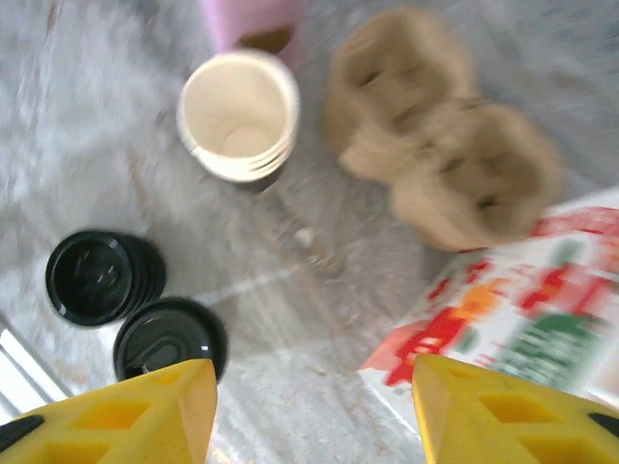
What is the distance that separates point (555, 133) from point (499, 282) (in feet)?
0.932

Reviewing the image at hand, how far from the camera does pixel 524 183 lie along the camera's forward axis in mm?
330

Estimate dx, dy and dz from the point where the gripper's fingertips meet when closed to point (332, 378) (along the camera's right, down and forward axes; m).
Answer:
(0.022, 0.122, 0.314)

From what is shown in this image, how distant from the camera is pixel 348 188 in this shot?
442 mm

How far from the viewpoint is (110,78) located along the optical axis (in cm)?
44.7

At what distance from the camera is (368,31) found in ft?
0.996

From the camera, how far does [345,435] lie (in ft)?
1.307

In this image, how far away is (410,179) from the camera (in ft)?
1.101

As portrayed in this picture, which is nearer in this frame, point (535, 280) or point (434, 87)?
point (535, 280)

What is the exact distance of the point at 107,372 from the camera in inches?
15.55

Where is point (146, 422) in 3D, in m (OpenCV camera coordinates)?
(-0.027, 0.032, 0.063)

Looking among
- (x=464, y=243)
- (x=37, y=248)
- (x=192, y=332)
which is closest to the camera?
(x=192, y=332)

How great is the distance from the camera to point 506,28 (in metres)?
0.490

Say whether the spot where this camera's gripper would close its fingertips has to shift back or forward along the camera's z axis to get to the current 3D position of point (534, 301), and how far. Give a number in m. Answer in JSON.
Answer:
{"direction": "forward", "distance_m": 0.148}

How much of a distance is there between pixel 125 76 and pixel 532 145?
0.445 m

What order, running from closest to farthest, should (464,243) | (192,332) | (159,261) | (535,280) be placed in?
(535,280), (192,332), (464,243), (159,261)

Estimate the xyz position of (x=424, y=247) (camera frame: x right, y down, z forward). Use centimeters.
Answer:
(13.1, 1.8, 43.6)

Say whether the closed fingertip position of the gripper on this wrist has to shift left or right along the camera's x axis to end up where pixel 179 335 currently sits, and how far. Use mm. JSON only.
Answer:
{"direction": "left", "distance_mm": 102}

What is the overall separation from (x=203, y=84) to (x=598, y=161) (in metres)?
0.475

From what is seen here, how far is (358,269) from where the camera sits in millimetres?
428

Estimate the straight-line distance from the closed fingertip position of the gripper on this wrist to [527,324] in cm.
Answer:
18.9

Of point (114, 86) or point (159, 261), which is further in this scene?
point (114, 86)

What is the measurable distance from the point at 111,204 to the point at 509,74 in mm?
511

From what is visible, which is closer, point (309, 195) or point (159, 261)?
point (159, 261)

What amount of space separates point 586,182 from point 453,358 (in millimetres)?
341

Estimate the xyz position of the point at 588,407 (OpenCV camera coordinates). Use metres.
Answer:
(0.048, 0.031, 0.065)

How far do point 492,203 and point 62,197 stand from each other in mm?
453
